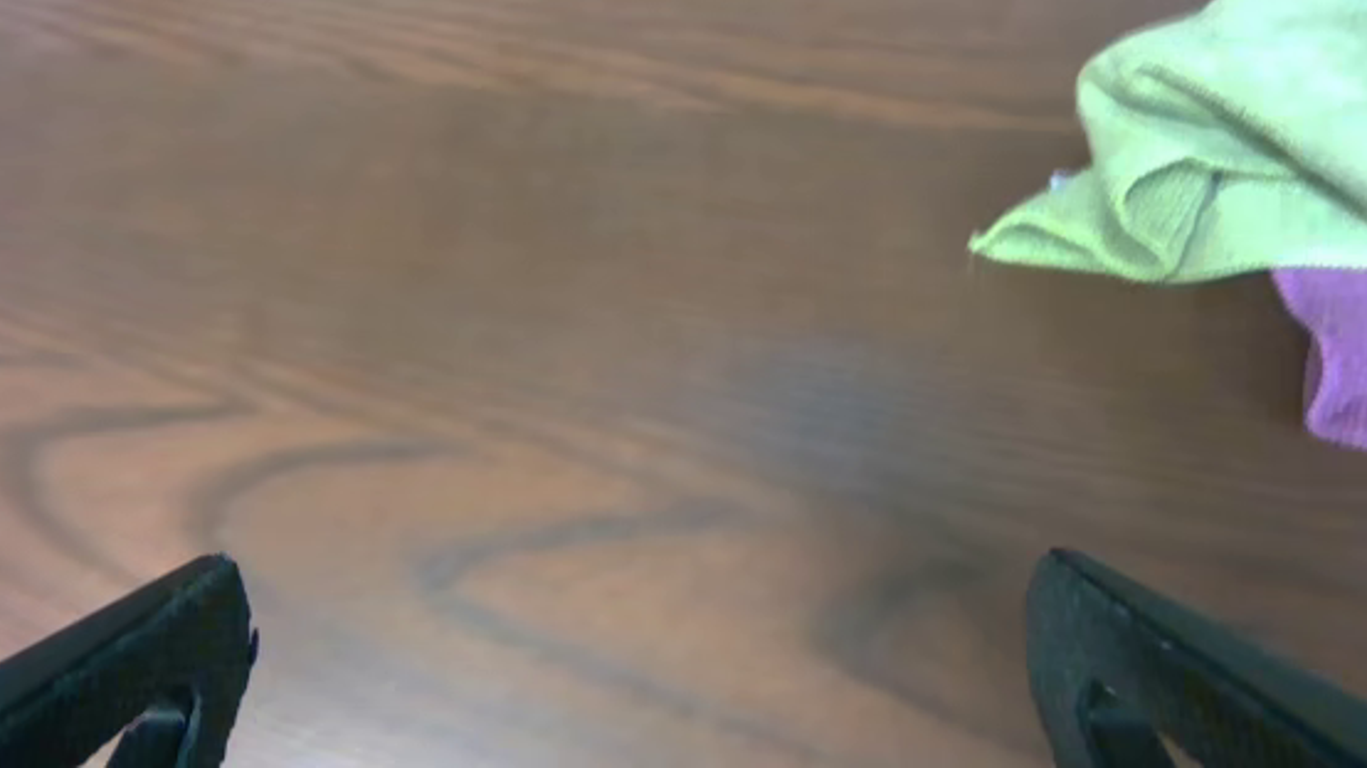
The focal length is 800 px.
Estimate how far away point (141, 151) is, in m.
0.40
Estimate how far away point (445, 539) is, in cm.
28.3
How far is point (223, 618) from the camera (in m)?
0.09
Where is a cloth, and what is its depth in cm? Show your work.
Position in the image: (1353, 307)
Opposite edges: (1347, 270), (1347, 445)
Apparent size = 445 - 270 = 175 px
Physical size ≈ 5.9 cm
Depth = focal length · physical size / apparent size = 800 · 5.9 / 175 = 27.0 cm
